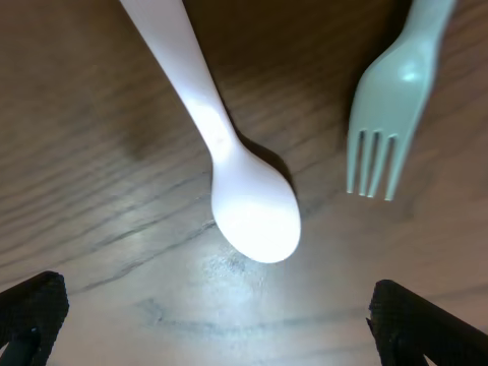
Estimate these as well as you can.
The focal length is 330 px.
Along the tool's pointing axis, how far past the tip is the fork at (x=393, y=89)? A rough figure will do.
0.05 m
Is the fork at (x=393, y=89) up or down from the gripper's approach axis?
up
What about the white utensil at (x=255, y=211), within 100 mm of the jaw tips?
yep
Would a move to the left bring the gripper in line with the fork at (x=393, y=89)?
nope
